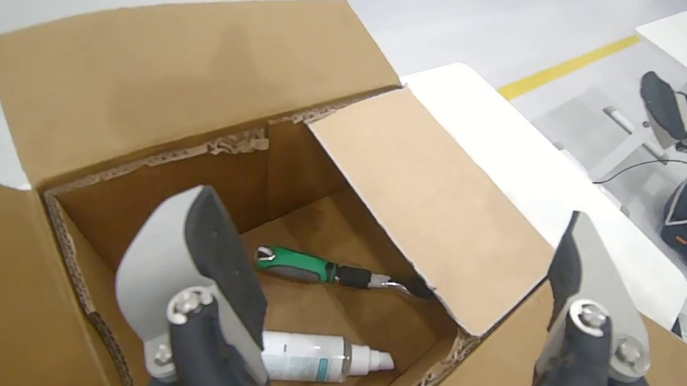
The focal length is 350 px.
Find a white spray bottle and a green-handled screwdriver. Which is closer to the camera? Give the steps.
White spray bottle: at (316, 359), depth: about 30.6 cm
Green-handled screwdriver: at (304, 267), depth: about 36.7 cm
Depths: 30.6 < 36.7
Closer: white spray bottle
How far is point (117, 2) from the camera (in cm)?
146.3
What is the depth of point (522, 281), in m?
0.272
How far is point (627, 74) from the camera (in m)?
2.644
